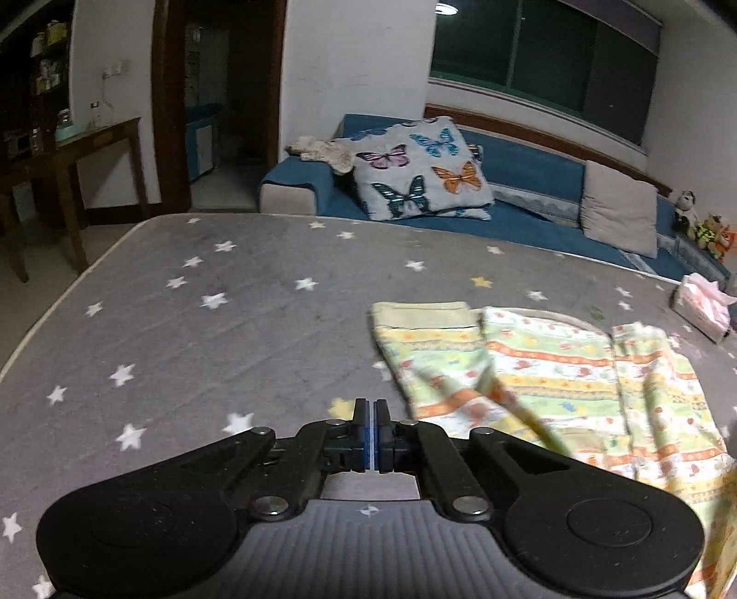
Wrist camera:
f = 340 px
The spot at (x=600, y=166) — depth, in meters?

~1.486 m

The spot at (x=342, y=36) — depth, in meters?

~1.313 m

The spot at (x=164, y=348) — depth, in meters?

~0.272 m

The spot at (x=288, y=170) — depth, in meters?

~1.123 m

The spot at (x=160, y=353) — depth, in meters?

~0.266 m

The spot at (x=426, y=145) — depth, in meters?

~1.373 m

